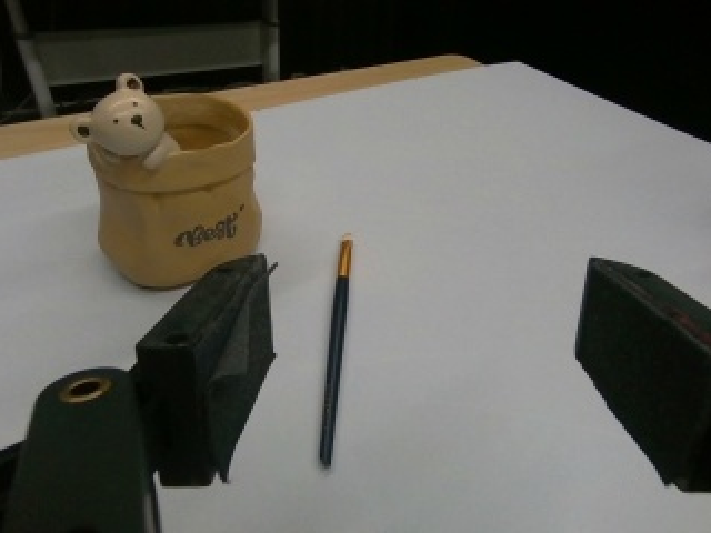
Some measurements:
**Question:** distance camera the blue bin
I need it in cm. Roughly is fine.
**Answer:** no blue bin in this image

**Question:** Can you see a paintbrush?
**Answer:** yes

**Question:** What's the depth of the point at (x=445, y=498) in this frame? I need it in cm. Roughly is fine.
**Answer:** 18

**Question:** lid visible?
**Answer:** no

